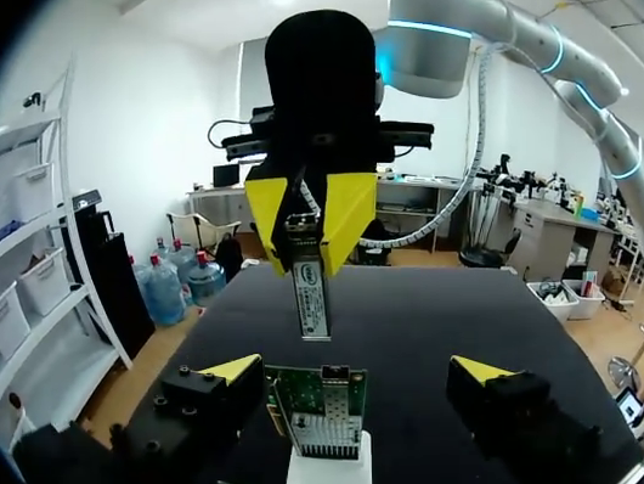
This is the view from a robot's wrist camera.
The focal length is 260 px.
Which sits in front relative to the camera, point (328, 241) or point (527, 309)?
Answer:
Point (328, 241)
Which sits in front relative to the camera, the optical module near (311, 296) or point (224, 220)?
Answer:
The optical module near (311, 296)
Which sits in front relative to the camera, point (534, 369) or point (198, 118)?
Answer:
Point (534, 369)
Which sits in front relative to the camera, point (229, 66) or point (479, 230)?
Answer:
Point (479, 230)
What's the length of the vector from point (198, 118) to the optical module near (311, 296), in metres?
Answer:
3.11 m
